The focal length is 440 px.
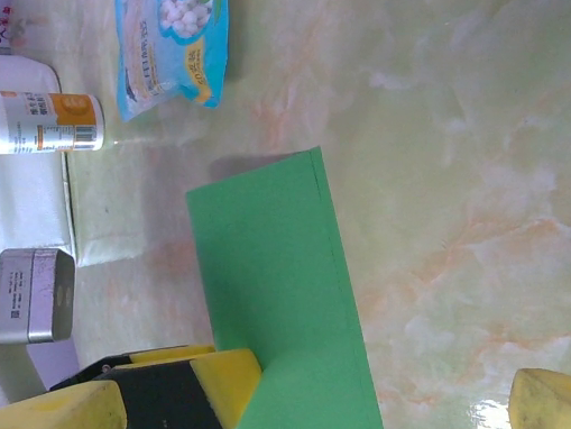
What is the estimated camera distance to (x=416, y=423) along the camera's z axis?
16.3cm

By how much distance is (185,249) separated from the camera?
30.2 centimetres

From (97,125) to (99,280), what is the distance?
18.4 centimetres

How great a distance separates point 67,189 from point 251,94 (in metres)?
0.392

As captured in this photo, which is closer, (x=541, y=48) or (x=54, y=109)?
(x=541, y=48)

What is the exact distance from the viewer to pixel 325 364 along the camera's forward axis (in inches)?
7.72

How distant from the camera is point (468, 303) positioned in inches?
5.47

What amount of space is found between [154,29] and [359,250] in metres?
0.168

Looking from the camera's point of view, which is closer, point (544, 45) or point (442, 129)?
point (544, 45)

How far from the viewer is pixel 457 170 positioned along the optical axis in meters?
0.136

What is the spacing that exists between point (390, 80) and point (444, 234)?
56 millimetres

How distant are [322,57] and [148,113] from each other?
0.592ft

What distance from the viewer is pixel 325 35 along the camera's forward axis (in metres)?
0.172

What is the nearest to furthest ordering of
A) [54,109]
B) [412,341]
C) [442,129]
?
[442,129]
[412,341]
[54,109]

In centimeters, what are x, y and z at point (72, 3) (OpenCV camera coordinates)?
(-19.7, -19.5, 41.5)

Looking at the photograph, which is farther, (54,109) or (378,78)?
(54,109)

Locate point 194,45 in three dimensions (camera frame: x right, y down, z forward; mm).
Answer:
(-44, -81, 214)

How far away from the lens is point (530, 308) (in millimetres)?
123

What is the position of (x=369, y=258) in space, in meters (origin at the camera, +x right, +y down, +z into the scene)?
(0.033, 0.017, 0.171)

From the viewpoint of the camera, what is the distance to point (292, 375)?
0.212m

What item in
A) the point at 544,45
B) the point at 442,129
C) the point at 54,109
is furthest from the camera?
the point at 54,109

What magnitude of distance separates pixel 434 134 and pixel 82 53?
383 mm

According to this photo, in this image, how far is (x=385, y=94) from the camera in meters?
0.154
